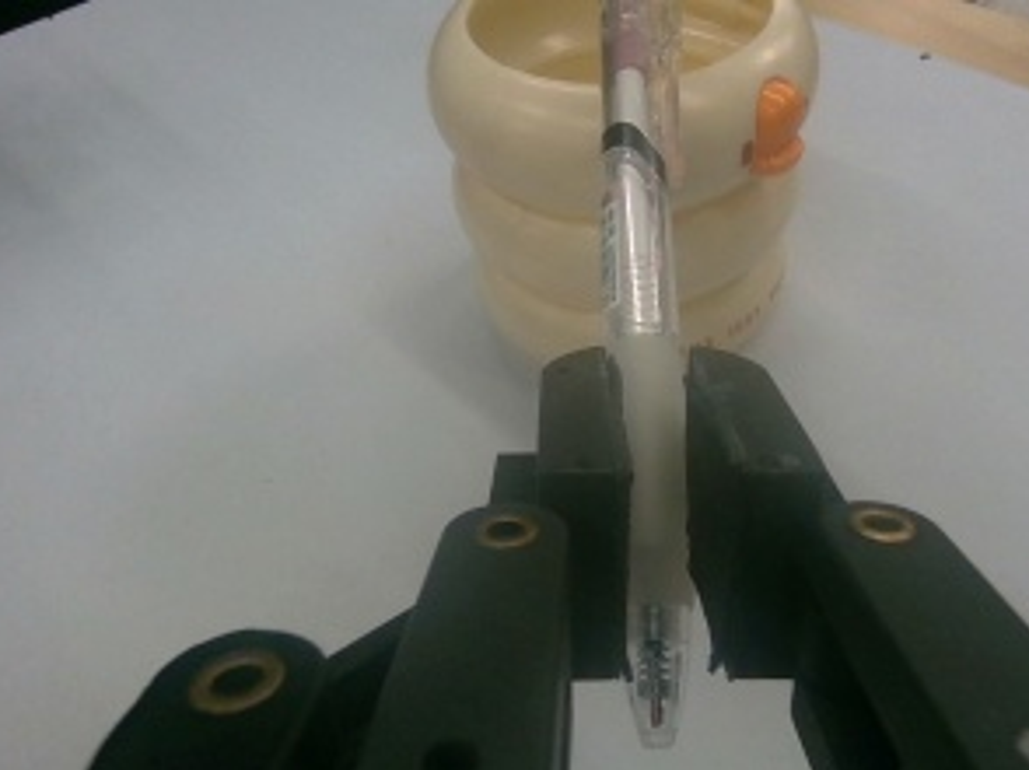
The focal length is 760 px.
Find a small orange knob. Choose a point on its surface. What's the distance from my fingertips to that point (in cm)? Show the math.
Where the fingertips would meet: at (654, 463), depth ≈ 11.2 cm
Small orange knob: at (778, 148), depth ≈ 18.2 cm
Forward = object depth − fingertip depth = 18.2 − 11.2 = 7.0 cm
Right of the fingertips ≈ 3.5 cm
Down from the fingertips ≈ -7.1 cm
Total distance = √(forward² + right² + down²) = √(7.0² + 3.5² + (-7.1)²) = 10.6 cm
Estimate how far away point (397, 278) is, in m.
0.283
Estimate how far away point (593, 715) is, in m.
0.186
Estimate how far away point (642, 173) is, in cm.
11.0
